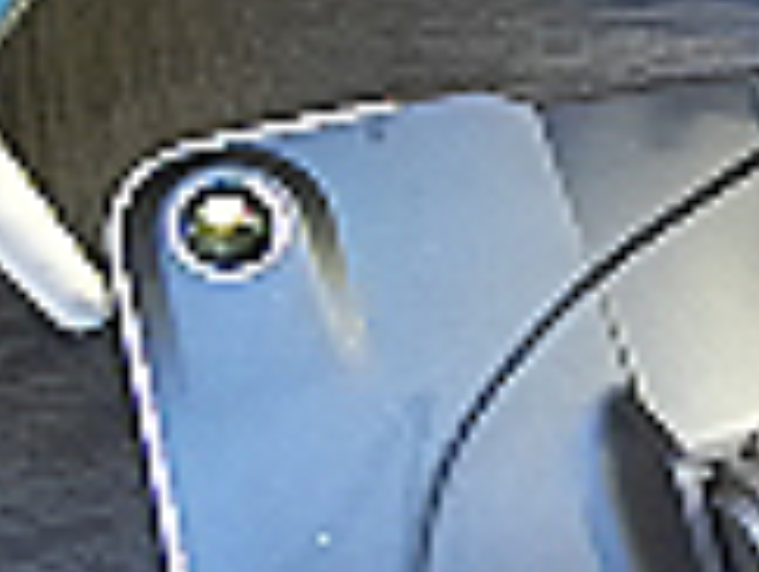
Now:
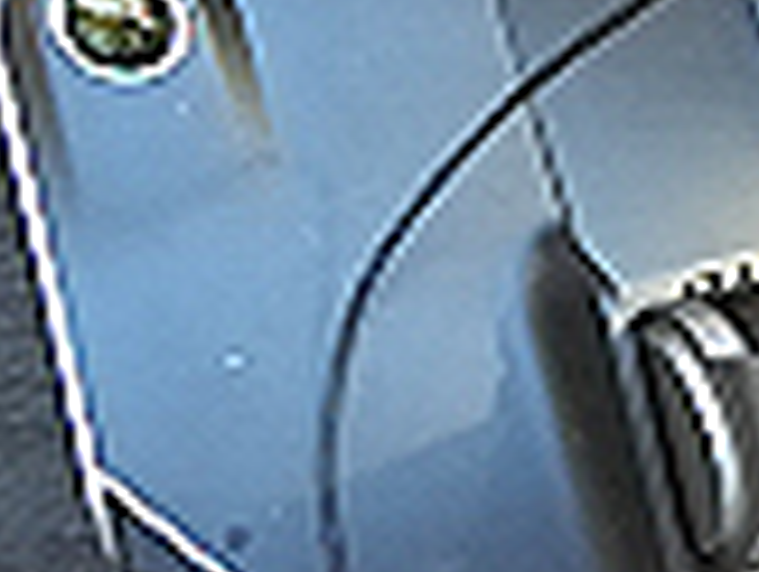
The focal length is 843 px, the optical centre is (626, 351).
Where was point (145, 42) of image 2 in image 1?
[248, 241]
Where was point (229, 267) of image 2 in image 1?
[322, 447]
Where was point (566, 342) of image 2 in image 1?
[641, 507]
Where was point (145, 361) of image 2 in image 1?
[244, 541]
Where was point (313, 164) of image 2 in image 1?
[399, 344]
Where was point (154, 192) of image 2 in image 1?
[255, 379]
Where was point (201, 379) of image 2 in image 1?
[295, 558]
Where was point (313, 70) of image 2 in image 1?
[398, 257]
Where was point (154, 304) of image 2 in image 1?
[253, 486]
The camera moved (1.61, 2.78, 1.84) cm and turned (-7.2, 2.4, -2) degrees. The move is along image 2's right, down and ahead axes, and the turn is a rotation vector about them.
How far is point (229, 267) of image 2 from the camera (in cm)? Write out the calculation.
Same point in image 1: (322, 447)
Lens distortion: small
Without the rotation = (322, 447) rotated by (7.2, -2.4, 2) degrees = (282, 330)
Parallax in y = 330 − 267 = 63 px
Pixels from centre = 330 − 351 = -21 px
Depth = (focal length × move down − pixels from centre × move ahead) / parallax = (843 × 2.78 − (-21) × 1.84) / 63 = (2343.54 − (-38.64)) / 63 = 2382.18 / 63 = 37.8 cm
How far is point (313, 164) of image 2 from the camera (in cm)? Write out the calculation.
Same point in image 1: (399, 344)
Lens distortion: small
Without the rotation = (399, 344) rotated by (7.2, -2.4, 2) degrees = (361, 228)
Parallax in y = 228 − 164 = 64 px
Pixels from centre = 228 − 351 = -123 px
Depth = (focal length × move down − pixels from centre × move ahead) / parallax = (843 × 2.78 − (-123) × 1.84) / 64 = (2343.54 − (-226.32)) / 64 = 2569.86 / 64 = 40.2 cm
